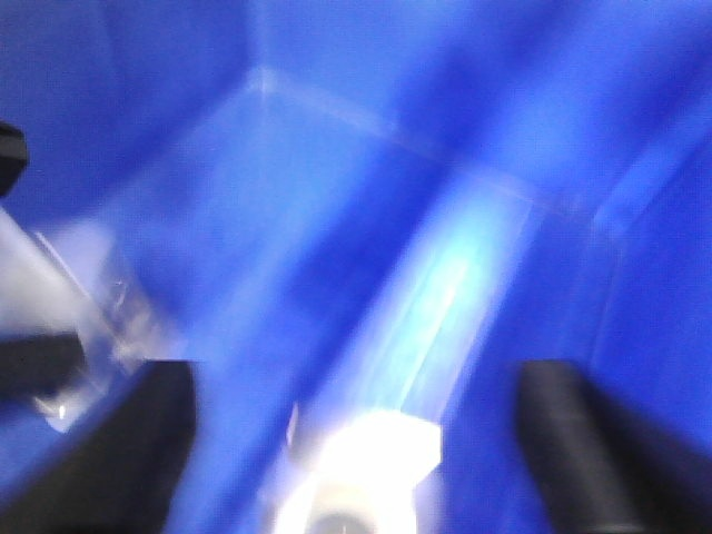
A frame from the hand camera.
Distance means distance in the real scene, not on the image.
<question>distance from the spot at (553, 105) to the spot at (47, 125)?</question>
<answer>Approximately 11.6 inches.</answer>
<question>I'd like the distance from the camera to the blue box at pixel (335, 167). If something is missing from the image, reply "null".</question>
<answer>Approximately 15.4 inches.</answer>
